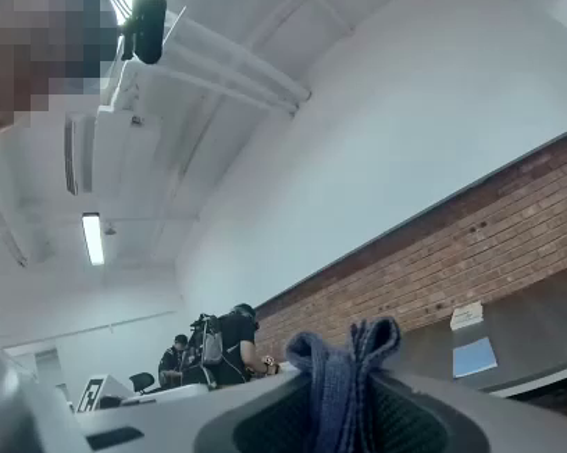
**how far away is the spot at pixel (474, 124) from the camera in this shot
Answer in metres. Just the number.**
0.81

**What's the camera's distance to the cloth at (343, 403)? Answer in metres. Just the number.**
0.07

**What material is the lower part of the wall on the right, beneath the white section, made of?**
Brick

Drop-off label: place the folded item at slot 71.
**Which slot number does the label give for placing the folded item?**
The label gives slot 71.

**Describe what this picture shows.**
A tilted, low view of a high-ceilinged white room with a partly brick wall, a folded blue cloth in the foreground and people in dark clothes in the background.

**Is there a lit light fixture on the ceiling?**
Yes, there is

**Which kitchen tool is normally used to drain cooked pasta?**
A colander

